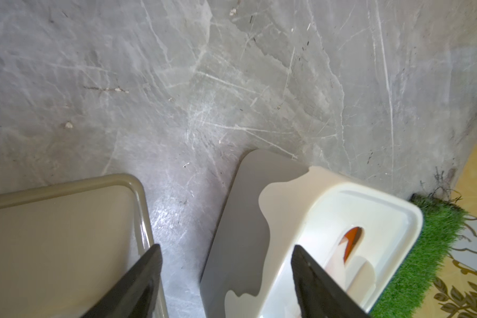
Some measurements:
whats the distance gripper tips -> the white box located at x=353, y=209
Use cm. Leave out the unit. 11.4
